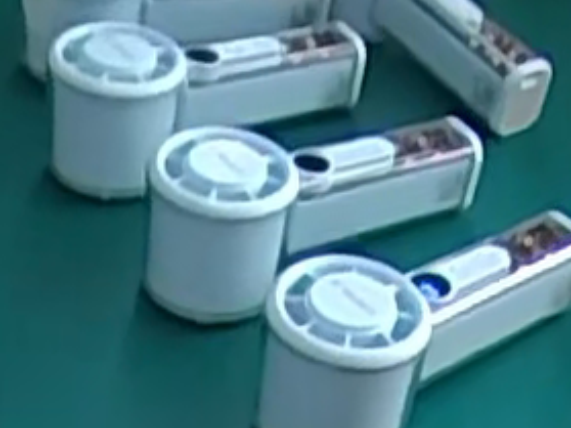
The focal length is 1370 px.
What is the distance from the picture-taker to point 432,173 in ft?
1.89

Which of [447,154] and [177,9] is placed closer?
[447,154]

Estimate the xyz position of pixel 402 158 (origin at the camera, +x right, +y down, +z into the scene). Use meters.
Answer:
(0.049, -0.023, 0.578)

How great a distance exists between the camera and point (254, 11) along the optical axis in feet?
2.23

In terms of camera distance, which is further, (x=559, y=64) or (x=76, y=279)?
(x=559, y=64)

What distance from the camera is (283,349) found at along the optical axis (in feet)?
1.48

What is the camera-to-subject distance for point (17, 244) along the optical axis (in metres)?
0.57

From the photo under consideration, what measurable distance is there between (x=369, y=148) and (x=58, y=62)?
0.13m

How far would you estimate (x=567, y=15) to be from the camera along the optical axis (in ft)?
3.25

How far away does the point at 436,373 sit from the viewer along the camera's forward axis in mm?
510

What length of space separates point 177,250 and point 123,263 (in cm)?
7.7

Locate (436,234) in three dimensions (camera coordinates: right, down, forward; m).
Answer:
(0.066, 0.009, 0.600)

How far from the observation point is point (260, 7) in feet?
2.24

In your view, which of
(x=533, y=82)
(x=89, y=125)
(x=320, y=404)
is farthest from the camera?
(x=533, y=82)

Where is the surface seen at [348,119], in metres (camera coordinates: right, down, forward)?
(0.031, -0.046, 0.667)

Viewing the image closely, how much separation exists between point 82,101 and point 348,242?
12.4cm

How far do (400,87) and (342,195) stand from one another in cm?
14.8

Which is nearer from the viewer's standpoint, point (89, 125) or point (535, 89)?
point (89, 125)

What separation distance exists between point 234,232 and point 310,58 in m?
0.15

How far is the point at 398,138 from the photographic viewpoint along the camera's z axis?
0.57m

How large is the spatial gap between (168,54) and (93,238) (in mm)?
84

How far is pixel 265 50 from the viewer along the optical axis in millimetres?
619

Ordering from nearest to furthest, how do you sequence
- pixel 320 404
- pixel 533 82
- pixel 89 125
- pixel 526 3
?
pixel 320 404 → pixel 89 125 → pixel 533 82 → pixel 526 3
